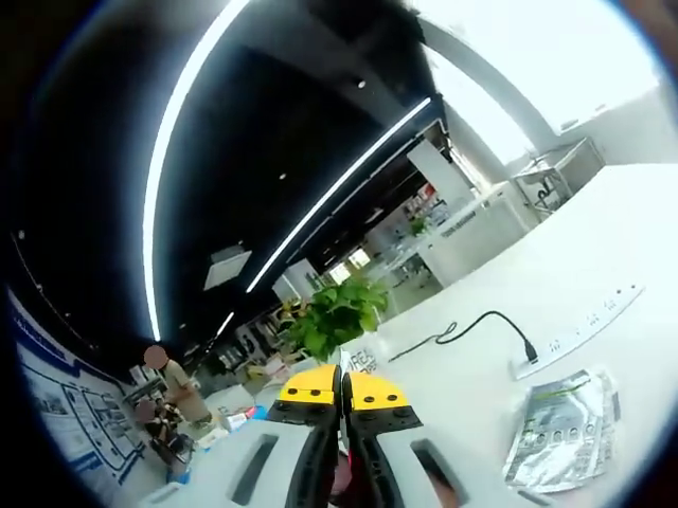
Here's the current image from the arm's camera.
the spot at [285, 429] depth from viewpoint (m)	0.05
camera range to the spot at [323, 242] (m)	5.64
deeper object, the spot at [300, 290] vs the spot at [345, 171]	spot at [300, 290]
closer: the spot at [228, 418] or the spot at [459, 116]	spot at [228, 418]
